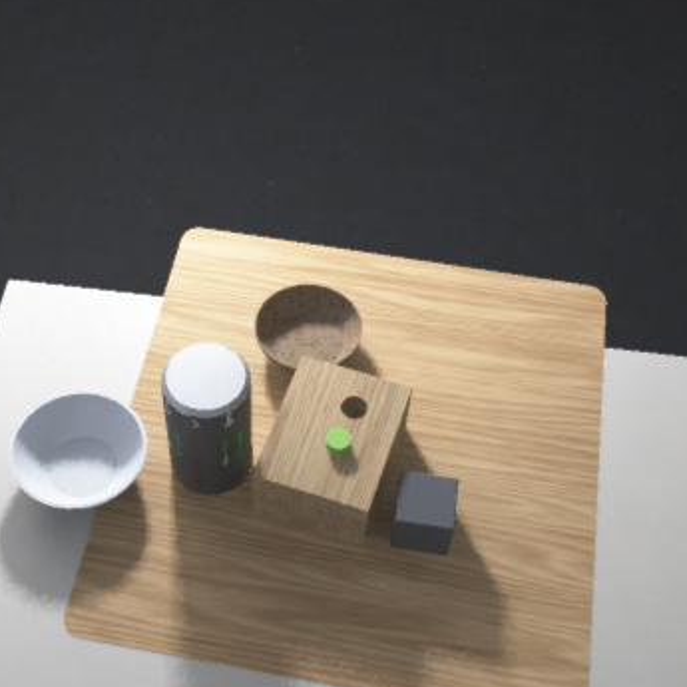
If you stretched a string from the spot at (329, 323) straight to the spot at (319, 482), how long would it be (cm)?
20 cm
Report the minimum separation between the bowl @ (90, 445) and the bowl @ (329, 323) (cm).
12 cm
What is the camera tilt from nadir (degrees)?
36°
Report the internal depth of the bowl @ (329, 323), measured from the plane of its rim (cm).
2 cm
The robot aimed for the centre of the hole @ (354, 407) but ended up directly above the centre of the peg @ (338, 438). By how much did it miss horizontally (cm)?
4 cm
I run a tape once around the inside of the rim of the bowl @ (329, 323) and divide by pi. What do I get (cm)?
9 cm
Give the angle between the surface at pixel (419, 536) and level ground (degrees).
90°
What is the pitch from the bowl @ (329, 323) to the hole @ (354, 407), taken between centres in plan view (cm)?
11 cm
